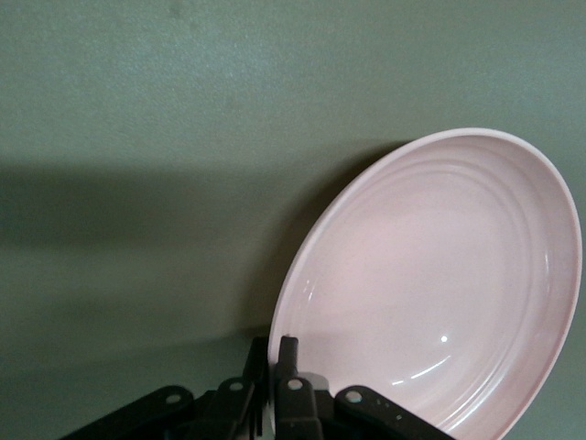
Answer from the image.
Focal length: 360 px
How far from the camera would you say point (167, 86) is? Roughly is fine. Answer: 12 centimeters.
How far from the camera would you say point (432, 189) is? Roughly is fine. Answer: 17 centimeters.
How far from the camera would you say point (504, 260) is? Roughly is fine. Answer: 20 centimeters.
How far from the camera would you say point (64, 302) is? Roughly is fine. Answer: 13 centimeters.
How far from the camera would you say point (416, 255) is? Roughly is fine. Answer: 18 centimeters.
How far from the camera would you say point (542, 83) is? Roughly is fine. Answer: 19 centimeters.
